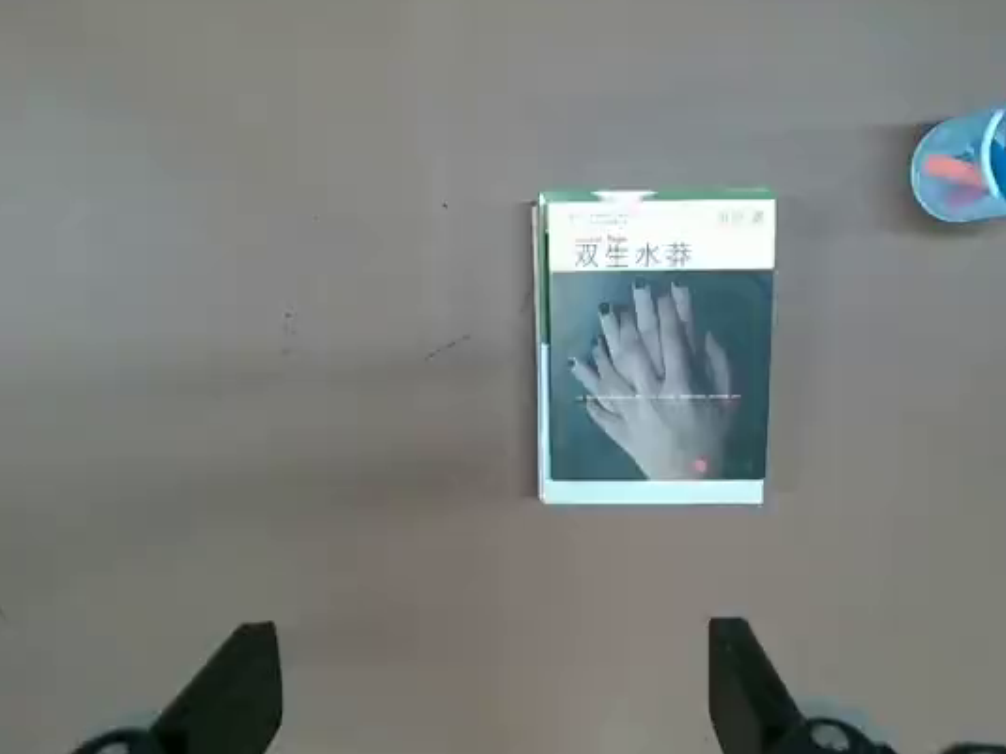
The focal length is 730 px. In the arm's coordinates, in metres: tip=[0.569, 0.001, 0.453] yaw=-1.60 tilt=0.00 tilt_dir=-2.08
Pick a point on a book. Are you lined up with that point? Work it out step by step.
Book: pixel (655, 345)
Going straight down, the gripper lands at: (530, 370)
Offset right in the picture ≈ 0.094 m
Offset up in the picture ≈ 0.025 m
Picture right, in the arm's axes = (cos(yaw), sin(yaw)) = (cos(-1.60), sin(-1.60)) = (-0.029, -1.000)
Picture up, in the arm's axes = (-sin(yaw), cos(yaw)) = (1.000, -0.029)
Move = offset right * picture right + offset up * picture up = 0.094 * (-0.029, -1.000) + 0.025 * (1.000, -0.029) = (0.022, -0.095) m
Target = tip + move = (0.569, 0.001) + (0.022, -0.095) = (0.591, -0.094) m
Length of the move = sqrt(0.022^2 + (-0.095)^2) = 0.098 m
Lined up (within 0.02 m)? 0.098 >= 0.02, so no
